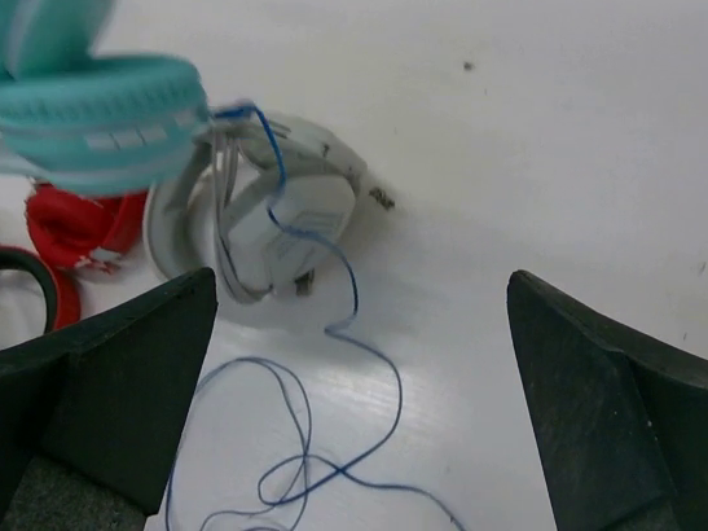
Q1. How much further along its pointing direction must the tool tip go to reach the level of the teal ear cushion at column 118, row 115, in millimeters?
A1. ~80 mm

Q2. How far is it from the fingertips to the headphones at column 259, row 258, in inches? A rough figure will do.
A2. ~9 in

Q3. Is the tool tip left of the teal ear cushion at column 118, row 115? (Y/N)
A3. N

